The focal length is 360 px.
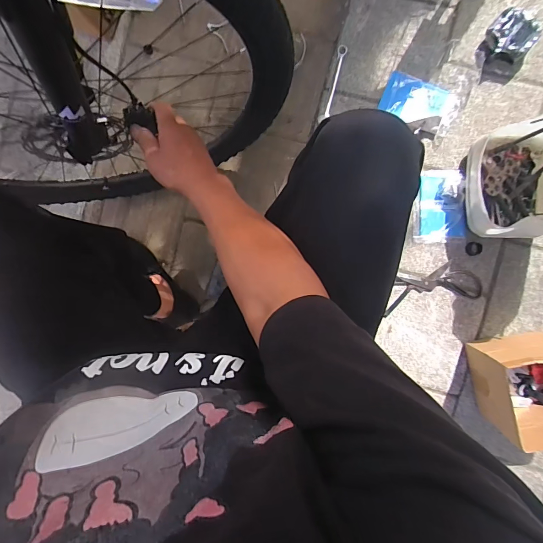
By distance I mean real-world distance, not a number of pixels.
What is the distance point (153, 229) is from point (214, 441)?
720mm

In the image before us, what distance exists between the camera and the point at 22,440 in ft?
0.91

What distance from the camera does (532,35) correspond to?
2.451ft

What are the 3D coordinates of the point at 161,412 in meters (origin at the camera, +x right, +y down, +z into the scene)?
(-0.102, 0.131, 0.337)

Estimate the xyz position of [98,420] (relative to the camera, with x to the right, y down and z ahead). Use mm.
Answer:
(-159, 136, 334)

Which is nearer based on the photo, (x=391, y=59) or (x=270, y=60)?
(x=270, y=60)

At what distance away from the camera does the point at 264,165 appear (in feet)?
2.90

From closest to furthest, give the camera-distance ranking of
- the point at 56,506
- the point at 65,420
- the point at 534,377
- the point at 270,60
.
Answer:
1. the point at 56,506
2. the point at 65,420
3. the point at 270,60
4. the point at 534,377

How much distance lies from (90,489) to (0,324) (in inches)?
13.48

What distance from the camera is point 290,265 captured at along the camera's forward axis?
35.9 centimetres

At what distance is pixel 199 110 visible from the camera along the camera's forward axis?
0.88 m

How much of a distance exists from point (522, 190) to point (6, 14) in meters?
0.85

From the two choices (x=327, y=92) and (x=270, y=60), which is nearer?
(x=270, y=60)

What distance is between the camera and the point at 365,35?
84.2 cm

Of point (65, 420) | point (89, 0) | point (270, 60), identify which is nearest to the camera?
point (65, 420)

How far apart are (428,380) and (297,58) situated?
829mm

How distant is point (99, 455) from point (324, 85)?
84.9 cm

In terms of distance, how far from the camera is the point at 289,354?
0.29 m

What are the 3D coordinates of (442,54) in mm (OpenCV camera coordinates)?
(376, -480, 804)

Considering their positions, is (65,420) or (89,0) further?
(89,0)

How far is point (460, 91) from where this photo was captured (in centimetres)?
81.8

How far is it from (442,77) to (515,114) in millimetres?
179

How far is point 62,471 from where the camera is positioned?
28.1cm
